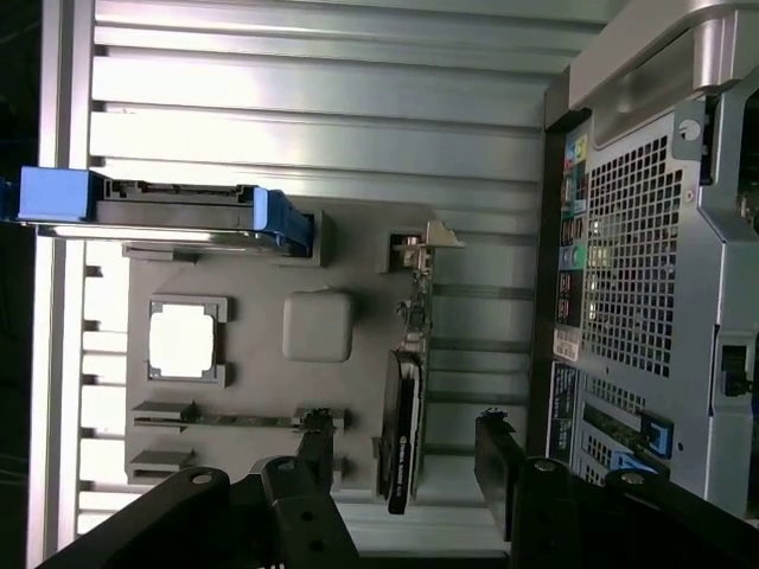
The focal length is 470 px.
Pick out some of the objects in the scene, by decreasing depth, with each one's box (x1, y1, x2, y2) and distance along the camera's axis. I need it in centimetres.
- gray mounting plate: [126, 199, 434, 490]; 33.7 cm
- silver computer case: [554, 0, 759, 517]; 20.8 cm

